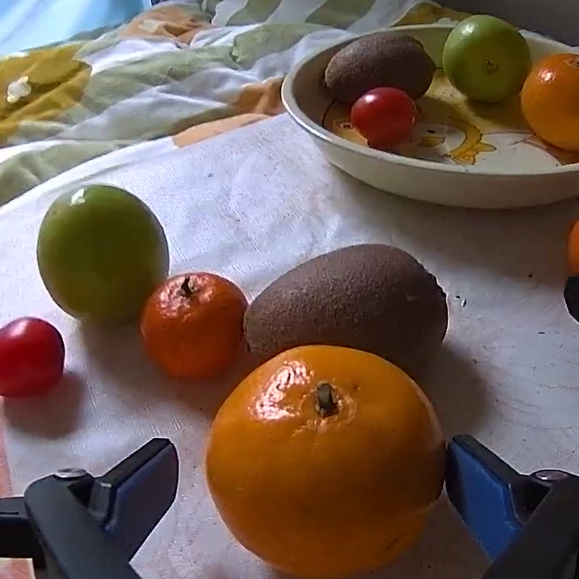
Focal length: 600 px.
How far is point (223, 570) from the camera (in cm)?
15.5
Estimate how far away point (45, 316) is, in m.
0.239
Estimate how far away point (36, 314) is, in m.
0.240
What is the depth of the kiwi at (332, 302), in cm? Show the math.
True size ~ 6.2 cm
Edges: (257, 296), (447, 313)
Size in pixels = sqrt((447 - 257)**2 + (313 - 296)**2) = 191 px
Distance = focal length * true size / size in pixels = 600 * 6.2 / 191 = 19.5 cm
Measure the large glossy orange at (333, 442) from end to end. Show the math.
True size ~ 5.4 cm
Edges: (272, 565), (377, 356)
Size in pixels = sqrt((377 - 272)**2 + (565 - 356)**2) = 234 px
